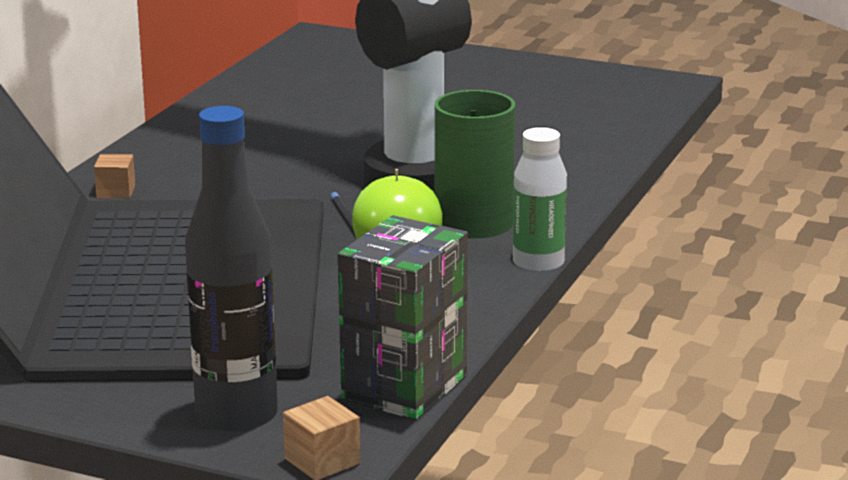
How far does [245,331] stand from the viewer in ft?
4.414

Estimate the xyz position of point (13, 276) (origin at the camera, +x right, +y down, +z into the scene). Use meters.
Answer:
(-0.320, 0.028, 1.500)

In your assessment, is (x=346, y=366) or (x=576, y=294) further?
(x=576, y=294)

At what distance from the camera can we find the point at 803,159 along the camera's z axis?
12.473 ft

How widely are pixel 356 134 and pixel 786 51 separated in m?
2.670

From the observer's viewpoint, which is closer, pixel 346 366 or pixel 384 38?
pixel 346 366

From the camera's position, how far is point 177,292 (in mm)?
1553

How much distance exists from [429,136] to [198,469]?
1.656 feet

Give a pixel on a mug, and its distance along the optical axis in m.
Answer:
(475, 161), 1.647 m

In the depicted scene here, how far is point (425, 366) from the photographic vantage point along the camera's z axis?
4.538 feet

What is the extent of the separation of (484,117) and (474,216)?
0.092 m

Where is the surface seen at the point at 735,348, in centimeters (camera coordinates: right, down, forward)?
(49.8, 17.3, 307.3)

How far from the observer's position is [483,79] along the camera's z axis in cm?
205.1

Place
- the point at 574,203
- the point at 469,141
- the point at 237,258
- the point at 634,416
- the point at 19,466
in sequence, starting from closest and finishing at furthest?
the point at 237,258, the point at 469,141, the point at 574,203, the point at 19,466, the point at 634,416

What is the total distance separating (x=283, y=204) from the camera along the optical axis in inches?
67.61

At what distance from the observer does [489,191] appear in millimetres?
1661

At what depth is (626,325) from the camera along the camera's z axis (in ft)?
10.327

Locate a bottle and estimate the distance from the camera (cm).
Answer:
(230,285), 132.8 cm

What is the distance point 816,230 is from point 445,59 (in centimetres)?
155.2
